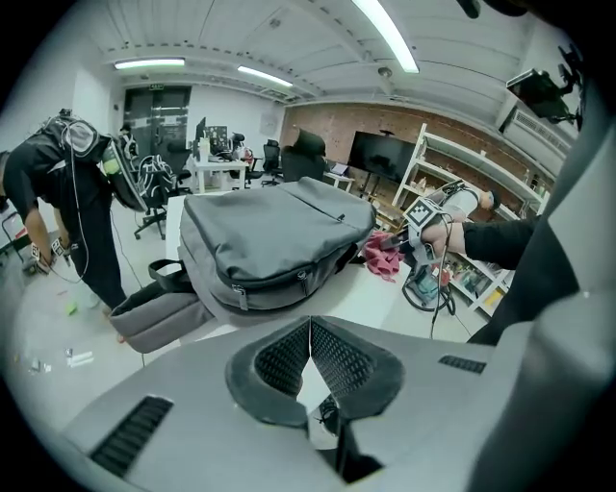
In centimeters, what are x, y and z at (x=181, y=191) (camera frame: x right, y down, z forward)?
(-242.6, -103.4, 213.7)

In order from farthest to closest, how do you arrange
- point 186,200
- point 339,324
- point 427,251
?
point 427,251
point 186,200
point 339,324

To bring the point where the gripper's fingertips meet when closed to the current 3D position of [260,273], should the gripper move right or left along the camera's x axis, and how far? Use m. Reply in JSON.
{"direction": "left", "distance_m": 0.056}

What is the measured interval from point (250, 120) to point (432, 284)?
6070mm

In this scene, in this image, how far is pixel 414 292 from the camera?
1.543 metres

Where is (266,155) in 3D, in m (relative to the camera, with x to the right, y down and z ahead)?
(-1.071, -2.262, 3.189)

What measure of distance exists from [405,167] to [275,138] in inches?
180.49

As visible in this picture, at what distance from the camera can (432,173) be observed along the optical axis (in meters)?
1.804

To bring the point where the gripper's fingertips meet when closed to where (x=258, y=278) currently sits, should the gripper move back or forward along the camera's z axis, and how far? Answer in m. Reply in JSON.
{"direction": "forward", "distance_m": 0.023}

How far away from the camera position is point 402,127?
204.1 centimetres

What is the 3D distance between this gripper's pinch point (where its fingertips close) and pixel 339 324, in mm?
28

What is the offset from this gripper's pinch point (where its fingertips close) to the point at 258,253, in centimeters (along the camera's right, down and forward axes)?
(-6.7, -4.5, 5.4)

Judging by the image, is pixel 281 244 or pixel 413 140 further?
pixel 413 140

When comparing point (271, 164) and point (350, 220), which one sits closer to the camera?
point (350, 220)

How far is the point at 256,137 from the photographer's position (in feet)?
13.435

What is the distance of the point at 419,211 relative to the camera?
304mm

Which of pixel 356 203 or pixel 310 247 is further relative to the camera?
pixel 356 203

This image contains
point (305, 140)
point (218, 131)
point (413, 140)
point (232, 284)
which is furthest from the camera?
point (413, 140)

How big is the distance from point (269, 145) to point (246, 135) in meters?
1.694

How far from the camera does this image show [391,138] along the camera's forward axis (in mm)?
2023

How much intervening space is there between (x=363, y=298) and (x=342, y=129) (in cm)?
401.0

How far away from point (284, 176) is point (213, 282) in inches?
32.94

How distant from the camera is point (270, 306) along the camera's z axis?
15.6 cm

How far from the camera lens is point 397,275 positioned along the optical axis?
40.0 centimetres

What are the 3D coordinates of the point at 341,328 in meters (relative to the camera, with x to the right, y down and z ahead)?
(0.019, 0.050, 0.079)

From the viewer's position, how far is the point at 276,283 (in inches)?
5.74

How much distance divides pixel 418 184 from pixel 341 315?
8.150 feet
